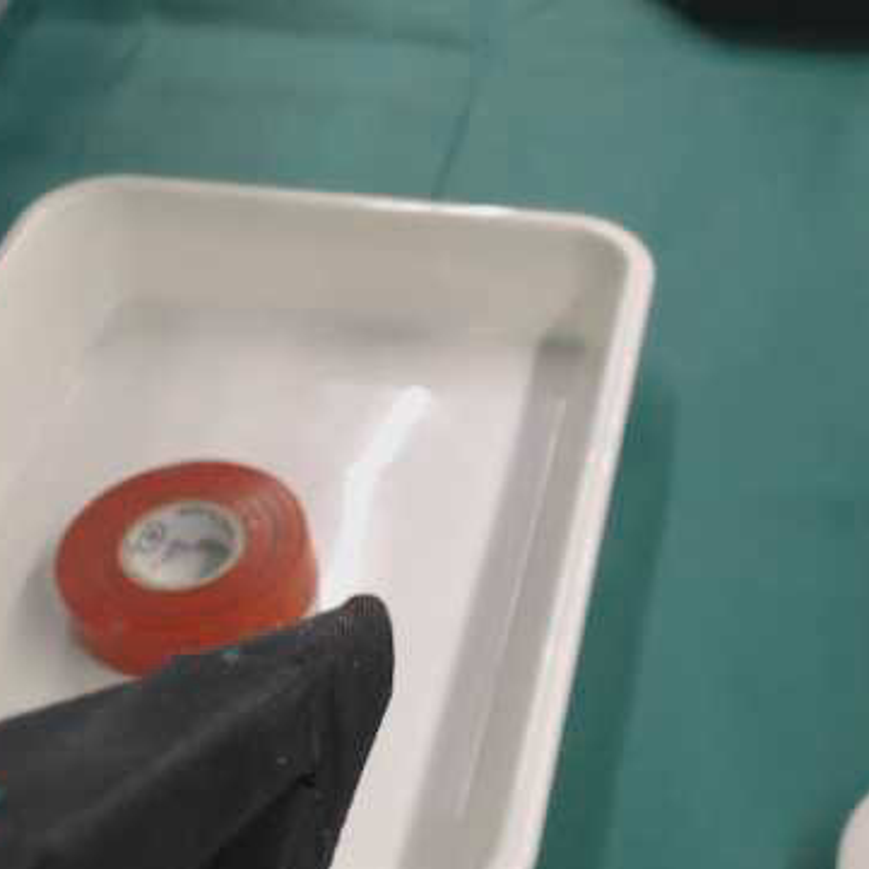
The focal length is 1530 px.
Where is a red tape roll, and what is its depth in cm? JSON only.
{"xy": [188, 559], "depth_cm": 45.5}
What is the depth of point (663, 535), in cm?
49.4
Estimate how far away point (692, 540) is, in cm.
49.3
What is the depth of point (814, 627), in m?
0.469
